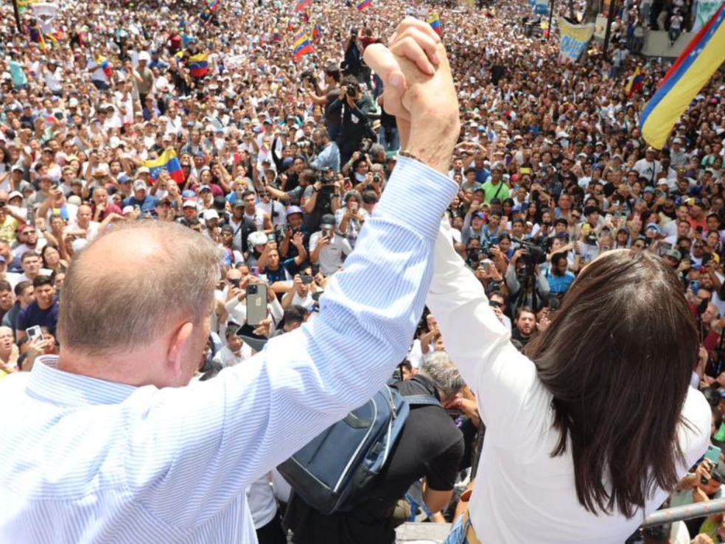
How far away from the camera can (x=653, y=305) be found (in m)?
1.31

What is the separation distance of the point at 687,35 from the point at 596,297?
2489 cm

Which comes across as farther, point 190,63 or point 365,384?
point 190,63

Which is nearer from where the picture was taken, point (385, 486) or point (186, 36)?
point (385, 486)

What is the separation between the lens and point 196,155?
10.9 metres

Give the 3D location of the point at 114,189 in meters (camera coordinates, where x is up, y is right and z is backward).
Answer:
(1.06, -3.17, -9.10)

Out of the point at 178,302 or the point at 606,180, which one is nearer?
the point at 178,302

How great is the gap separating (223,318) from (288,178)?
4.38 metres

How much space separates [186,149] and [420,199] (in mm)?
10721

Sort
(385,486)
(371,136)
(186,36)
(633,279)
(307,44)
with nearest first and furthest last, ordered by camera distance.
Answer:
(633,279) < (385,486) < (371,136) < (307,44) < (186,36)

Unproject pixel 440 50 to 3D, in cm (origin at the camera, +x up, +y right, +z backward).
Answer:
(34, 12, -106)

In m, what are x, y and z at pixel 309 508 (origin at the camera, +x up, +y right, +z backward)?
(-0.79, -0.17, -2.31)

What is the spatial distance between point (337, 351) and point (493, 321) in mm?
593

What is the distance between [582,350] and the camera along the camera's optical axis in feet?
4.35

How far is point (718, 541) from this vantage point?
4.00 meters

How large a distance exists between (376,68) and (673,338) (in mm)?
779

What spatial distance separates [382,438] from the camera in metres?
2.11

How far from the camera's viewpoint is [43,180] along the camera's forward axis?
8.69m

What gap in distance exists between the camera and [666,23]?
77.1ft

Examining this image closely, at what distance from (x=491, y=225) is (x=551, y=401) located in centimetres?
753

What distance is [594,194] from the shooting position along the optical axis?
9772 millimetres

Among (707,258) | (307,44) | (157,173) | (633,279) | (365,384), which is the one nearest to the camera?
(365,384)

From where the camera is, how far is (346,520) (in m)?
2.28
